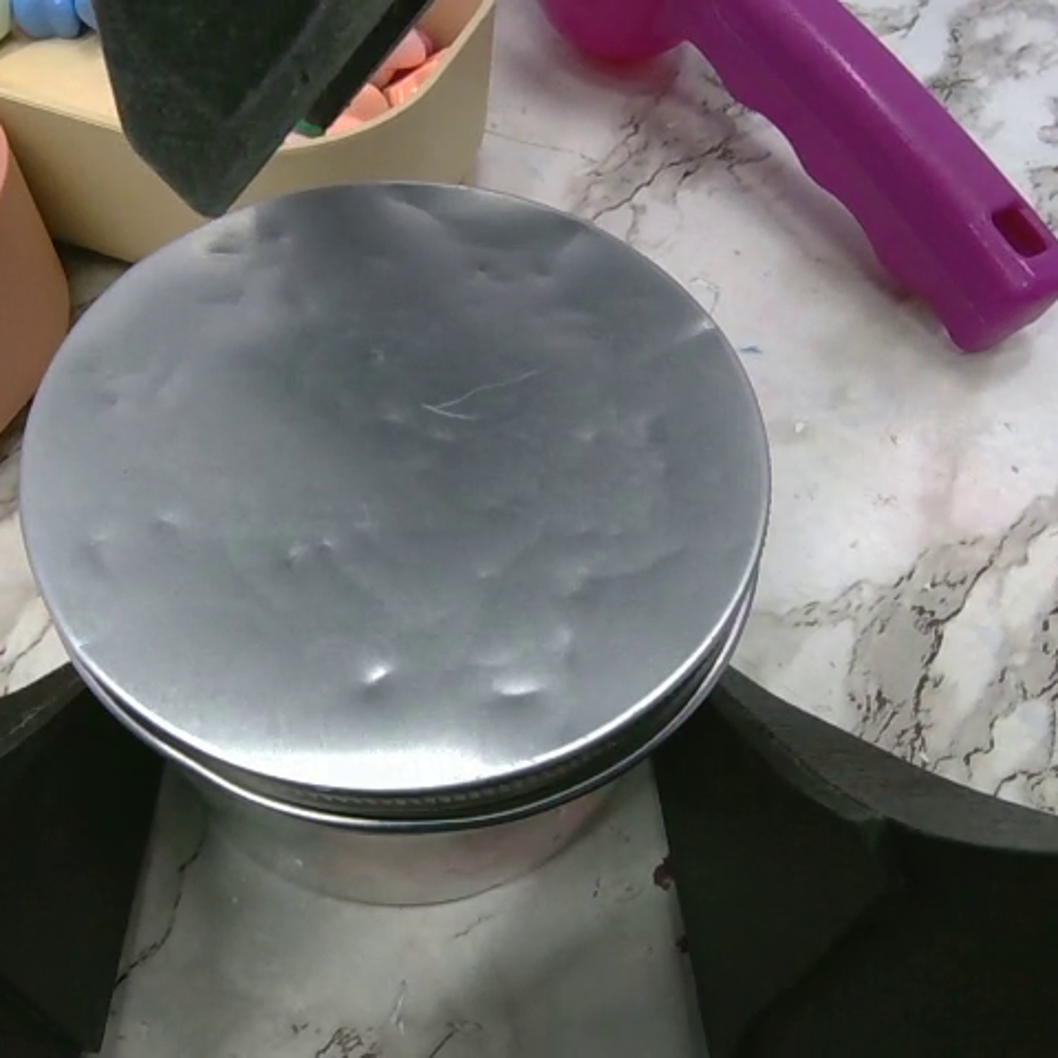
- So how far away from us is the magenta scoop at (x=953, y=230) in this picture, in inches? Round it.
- Looks like 7 inches.
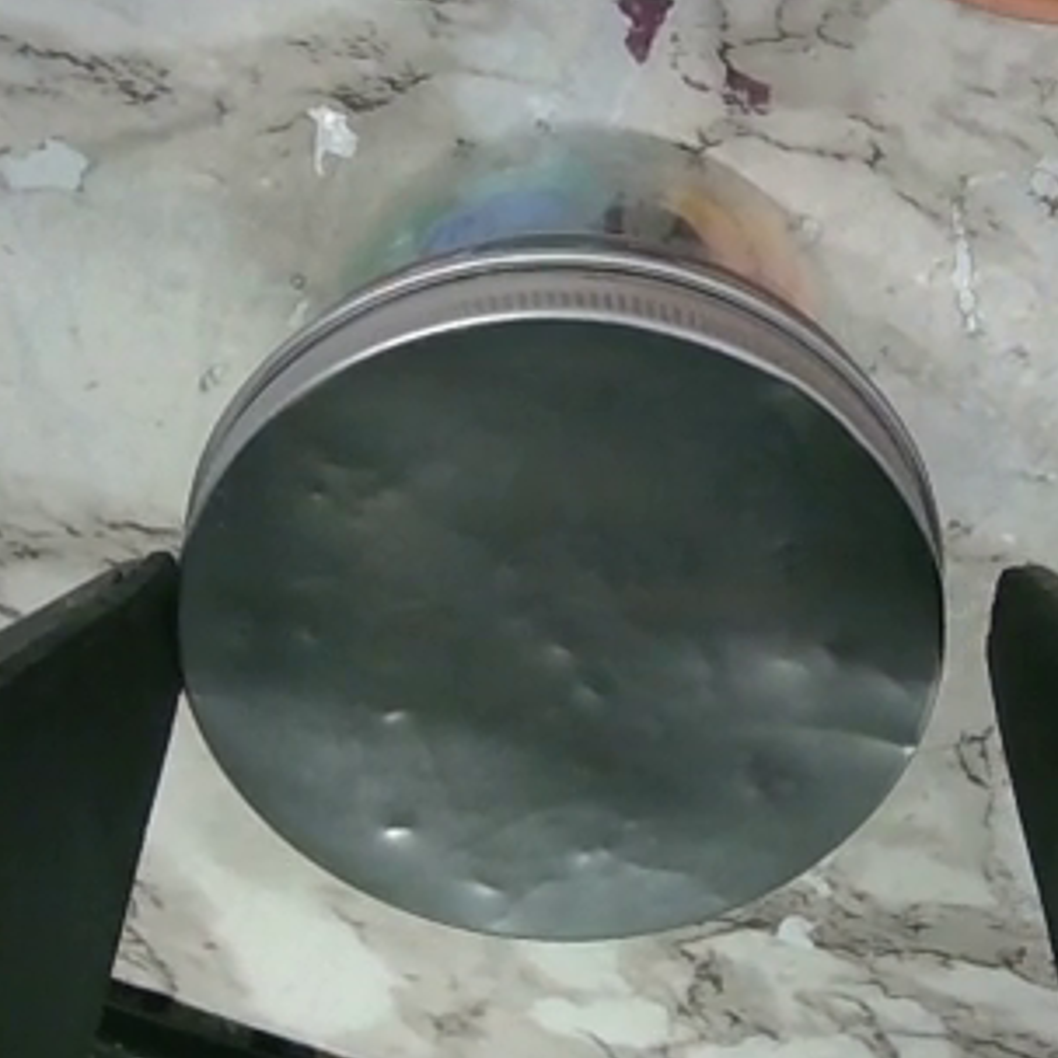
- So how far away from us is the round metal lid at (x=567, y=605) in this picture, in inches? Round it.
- Looks like 6 inches.
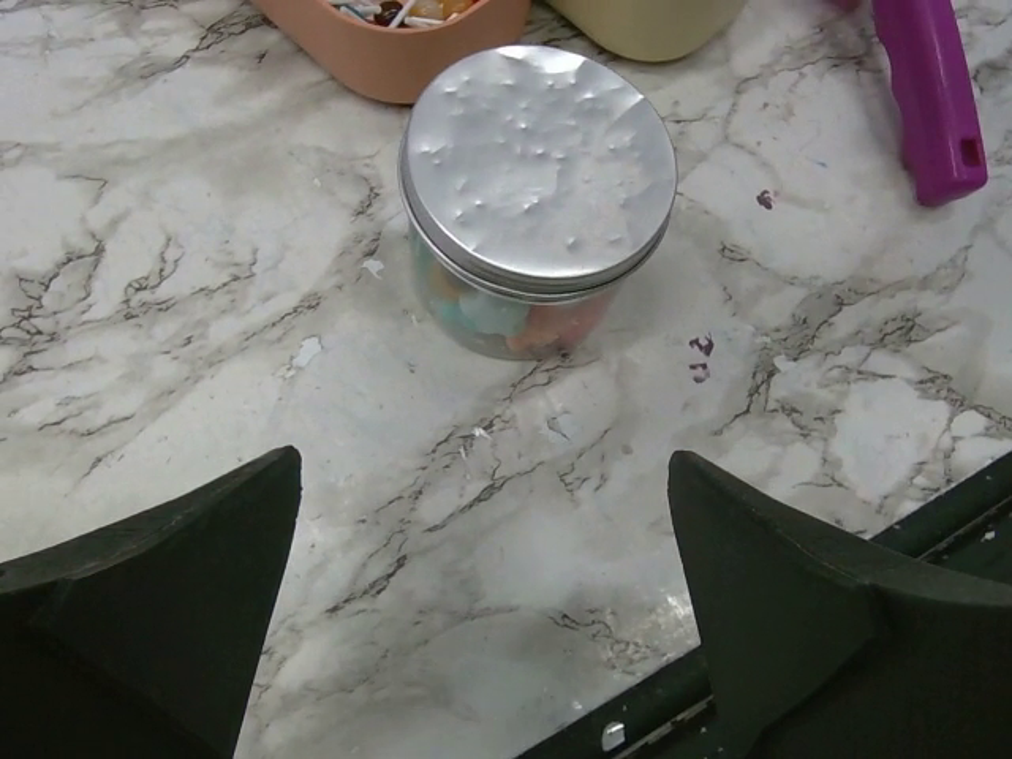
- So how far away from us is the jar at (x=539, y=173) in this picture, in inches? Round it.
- Looks like 7 inches.
